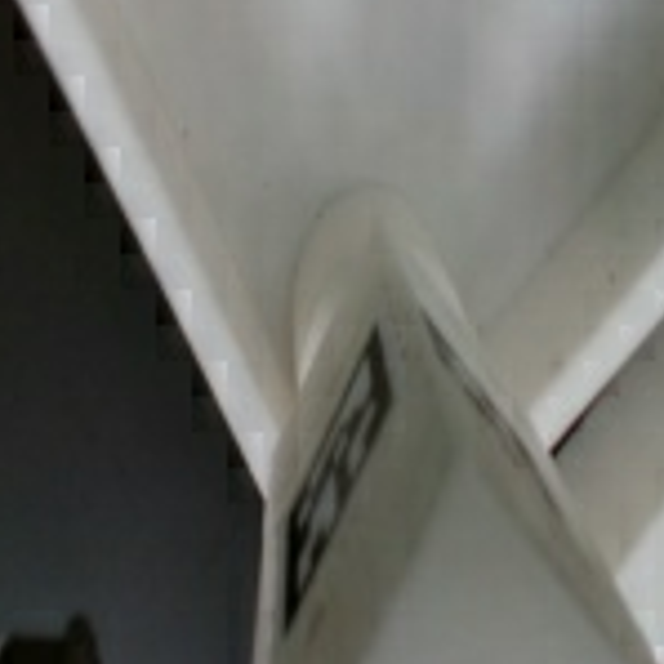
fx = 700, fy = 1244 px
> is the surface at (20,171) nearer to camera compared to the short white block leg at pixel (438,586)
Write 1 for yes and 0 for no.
0
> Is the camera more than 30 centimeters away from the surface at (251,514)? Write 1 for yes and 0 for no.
0
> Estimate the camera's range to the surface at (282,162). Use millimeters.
148
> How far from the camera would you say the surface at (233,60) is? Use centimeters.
14
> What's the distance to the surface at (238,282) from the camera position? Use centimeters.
15
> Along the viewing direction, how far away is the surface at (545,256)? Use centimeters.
16
